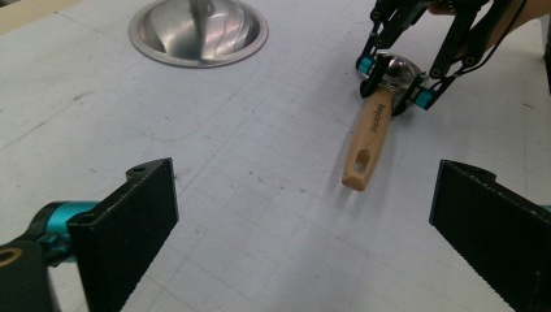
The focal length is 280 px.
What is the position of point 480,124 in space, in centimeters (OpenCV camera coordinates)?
(19.3, -2.9, 26.1)

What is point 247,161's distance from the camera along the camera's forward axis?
0.21 metres

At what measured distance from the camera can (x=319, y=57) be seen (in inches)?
11.79

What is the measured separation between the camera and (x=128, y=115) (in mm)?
225

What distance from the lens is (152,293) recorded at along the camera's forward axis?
150mm

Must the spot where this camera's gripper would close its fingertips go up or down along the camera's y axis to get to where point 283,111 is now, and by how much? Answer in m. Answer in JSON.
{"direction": "up", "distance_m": 0.045}

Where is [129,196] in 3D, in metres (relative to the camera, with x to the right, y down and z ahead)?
(-0.036, 0.010, 0.070)

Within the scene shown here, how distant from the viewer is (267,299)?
6.04 inches

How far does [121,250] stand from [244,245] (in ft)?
0.36

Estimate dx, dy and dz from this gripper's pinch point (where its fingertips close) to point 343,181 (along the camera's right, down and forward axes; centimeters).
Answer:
(3.7, 1.1, 8.1)

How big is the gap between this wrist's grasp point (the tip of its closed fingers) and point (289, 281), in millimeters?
81

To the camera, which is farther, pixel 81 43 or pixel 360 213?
pixel 81 43

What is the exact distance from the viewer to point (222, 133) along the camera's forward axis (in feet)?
0.73

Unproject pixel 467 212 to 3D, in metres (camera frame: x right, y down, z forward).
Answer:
(0.057, 0.017, 0.082)

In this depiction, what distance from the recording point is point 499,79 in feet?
1.02

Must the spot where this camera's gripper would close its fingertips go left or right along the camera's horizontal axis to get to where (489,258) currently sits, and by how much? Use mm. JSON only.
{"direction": "right", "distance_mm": 47}

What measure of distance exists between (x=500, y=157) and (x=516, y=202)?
0.705ft

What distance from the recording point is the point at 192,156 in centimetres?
20.7

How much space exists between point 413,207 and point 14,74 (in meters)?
0.34

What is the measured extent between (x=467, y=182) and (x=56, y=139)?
0.815ft

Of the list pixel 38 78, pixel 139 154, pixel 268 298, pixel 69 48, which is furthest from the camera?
pixel 69 48

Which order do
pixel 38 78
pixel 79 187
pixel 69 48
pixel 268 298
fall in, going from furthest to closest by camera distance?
pixel 69 48 → pixel 38 78 → pixel 79 187 → pixel 268 298

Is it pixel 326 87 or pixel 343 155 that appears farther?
pixel 326 87

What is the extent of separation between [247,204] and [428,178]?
14.0 cm

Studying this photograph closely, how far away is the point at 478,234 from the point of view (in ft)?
0.26

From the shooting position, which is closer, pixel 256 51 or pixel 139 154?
pixel 139 154

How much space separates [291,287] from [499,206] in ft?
0.38
